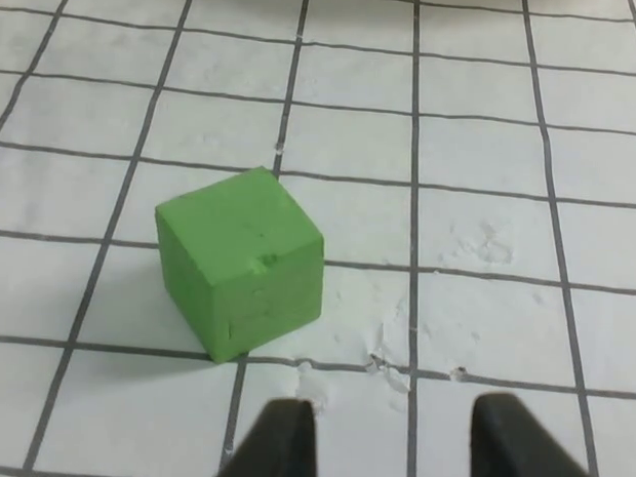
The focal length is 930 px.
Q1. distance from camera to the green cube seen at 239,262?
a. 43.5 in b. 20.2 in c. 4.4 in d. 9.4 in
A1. d. 9.4 in

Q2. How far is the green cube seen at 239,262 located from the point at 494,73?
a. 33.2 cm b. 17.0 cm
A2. b. 17.0 cm

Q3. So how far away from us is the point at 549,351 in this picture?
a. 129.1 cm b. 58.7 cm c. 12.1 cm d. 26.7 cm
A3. d. 26.7 cm

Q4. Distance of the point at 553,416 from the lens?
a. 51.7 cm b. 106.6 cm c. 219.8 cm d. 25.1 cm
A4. d. 25.1 cm

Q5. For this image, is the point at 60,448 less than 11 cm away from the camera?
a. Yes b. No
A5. b. No

